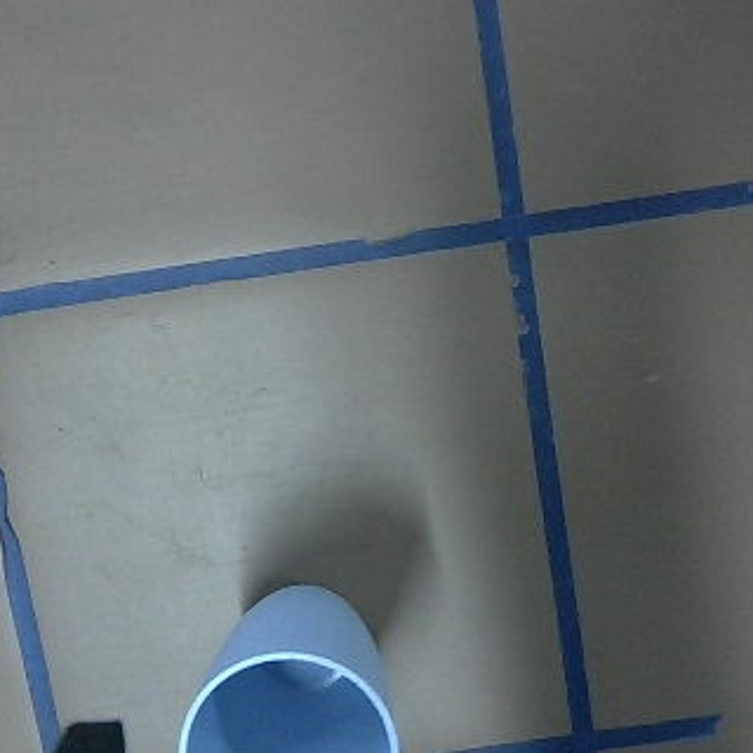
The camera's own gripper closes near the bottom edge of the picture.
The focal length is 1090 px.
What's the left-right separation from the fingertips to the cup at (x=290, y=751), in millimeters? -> 46 millimeters left
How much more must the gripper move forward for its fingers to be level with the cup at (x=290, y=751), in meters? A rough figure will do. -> ~0.27 meters
